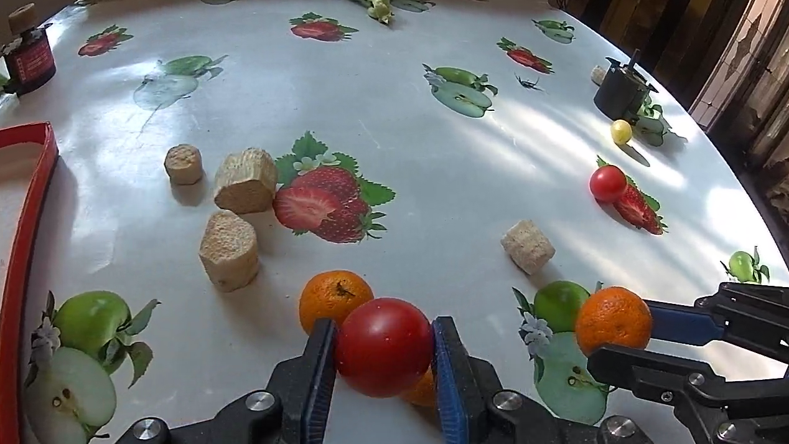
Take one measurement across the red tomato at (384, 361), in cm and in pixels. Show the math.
True size ≈ 3.2 cm
Edges: (384, 297), (384, 398)
Size in the image = 398 - 297 = 101 px
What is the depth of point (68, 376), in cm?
13.2
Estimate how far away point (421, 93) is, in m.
0.33
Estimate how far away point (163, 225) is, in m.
0.20
